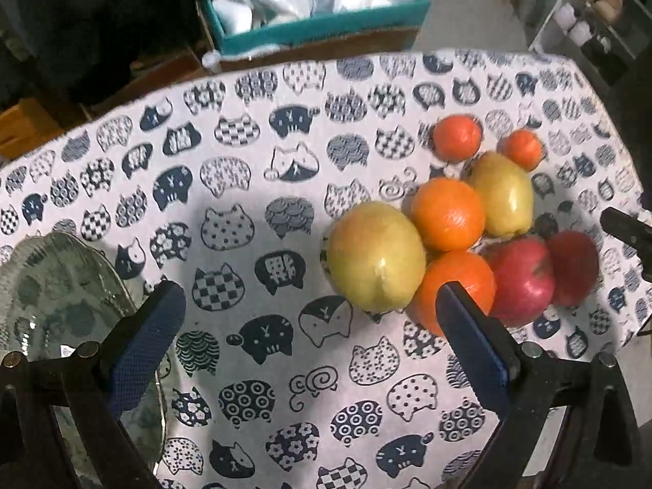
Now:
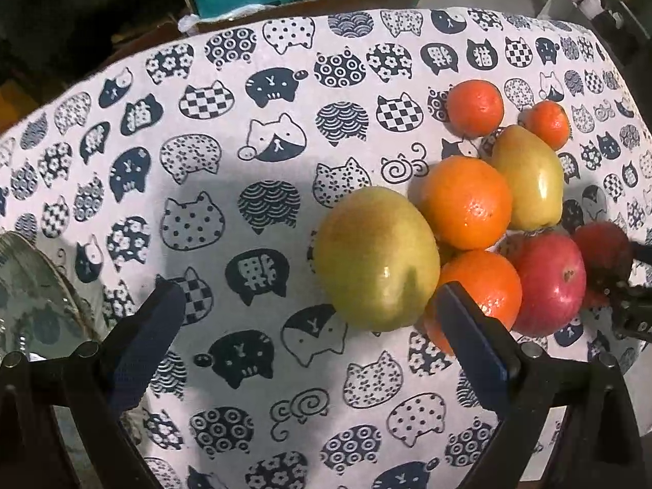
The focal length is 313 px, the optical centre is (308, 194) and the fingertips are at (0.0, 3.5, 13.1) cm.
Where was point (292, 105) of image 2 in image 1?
[307, 136]
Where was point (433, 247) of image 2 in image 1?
[420, 250]
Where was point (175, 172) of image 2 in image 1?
[213, 188]
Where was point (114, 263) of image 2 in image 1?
[157, 261]
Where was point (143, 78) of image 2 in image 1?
[182, 108]
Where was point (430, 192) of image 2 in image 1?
[417, 207]
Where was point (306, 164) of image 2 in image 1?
[318, 185]
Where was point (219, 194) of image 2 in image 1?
[250, 206]
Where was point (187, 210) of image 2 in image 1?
[223, 218]
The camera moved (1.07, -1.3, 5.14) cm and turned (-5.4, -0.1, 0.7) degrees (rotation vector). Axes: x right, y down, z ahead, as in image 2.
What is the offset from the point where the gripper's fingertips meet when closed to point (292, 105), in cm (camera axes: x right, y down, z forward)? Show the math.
Match in image 1: (307, 136)
Lens distortion: small
With the camera's turn undone = (307, 136) rotated by (5.4, 0.1, -0.7) degrees = (307, 105)
Disparity in x = 307 - 292 = 15 px
Pixels from centre = 307 - 308 = -1 px
Depth = (focal length × move right - pixels from centre × move ahead) / disparity = (313 × 1.07 - (-1) × 5.14) / 15 = (334.91 - (-5.14)) / 15 = 340.05 / 15 = 22.7 cm
Right of the camera ≈ -1.2 cm
Down from the camera ≈ -6.6 cm
From the fingertips = (right, down, depth) - fingertips = (-1.2, -6.6, 22.7) - (0.0, 3.5, 13.1) = (-1.2, -10.1, 9.6) cm
Is that point where the fingertips would close? no
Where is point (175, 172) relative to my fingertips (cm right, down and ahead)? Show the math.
Match in image 1: (213, 188)
Lens distortion: too large to triangulate
Depth by eye ≈ 19.2 cm
Right of the camera ≈ -8.7 cm
Down from the camera ≈ -1.4 cm
From the fingertips = (right, down, depth) - fingertips = (-8.7, -1.4, 19.2) - (0.0, 3.5, 13.1) = (-8.7, -4.9, 6.1) cm
Is that point where the fingertips would close? no
